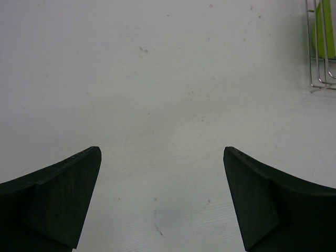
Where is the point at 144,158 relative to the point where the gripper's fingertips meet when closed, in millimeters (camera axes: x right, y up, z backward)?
(-38, -36, -217)

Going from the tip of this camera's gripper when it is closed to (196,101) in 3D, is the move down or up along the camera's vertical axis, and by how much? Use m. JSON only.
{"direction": "up", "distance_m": 0.068}

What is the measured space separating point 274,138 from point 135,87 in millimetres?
279

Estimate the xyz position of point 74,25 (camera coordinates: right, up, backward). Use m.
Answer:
(-0.198, 0.216, -0.424)

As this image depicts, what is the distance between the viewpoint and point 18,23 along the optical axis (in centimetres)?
42.1

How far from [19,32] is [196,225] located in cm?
50.9

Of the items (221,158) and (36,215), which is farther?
(221,158)

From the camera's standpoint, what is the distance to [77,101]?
0.386 metres

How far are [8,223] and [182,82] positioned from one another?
1.199 ft

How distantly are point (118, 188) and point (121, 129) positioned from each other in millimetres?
104

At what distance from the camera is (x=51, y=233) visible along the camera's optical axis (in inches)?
3.49

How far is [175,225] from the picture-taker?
0.342 metres

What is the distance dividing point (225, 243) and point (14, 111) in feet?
1.455

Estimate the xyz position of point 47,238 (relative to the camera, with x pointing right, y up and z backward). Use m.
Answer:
(-0.052, -0.046, -0.086)

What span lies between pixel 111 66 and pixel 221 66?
0.221 meters

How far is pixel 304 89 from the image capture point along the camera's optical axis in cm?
40.8

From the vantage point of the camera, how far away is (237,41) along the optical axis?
0.428 metres

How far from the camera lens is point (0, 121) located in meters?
0.373

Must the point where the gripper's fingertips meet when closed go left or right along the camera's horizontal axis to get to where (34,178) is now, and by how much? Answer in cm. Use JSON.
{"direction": "left", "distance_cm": 5.3}

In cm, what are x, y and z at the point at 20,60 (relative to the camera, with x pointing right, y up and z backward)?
(-29.5, 13.6, -40.2)

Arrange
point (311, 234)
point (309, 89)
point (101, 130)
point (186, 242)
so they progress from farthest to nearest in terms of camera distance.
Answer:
point (309, 89) → point (101, 130) → point (186, 242) → point (311, 234)

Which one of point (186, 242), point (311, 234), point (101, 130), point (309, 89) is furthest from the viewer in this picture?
point (309, 89)

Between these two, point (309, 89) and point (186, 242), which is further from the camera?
point (309, 89)

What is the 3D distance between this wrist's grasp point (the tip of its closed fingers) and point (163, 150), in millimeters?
222

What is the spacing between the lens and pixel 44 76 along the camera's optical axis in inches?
15.60

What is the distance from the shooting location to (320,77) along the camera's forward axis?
0.414 metres

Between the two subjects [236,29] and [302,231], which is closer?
[302,231]
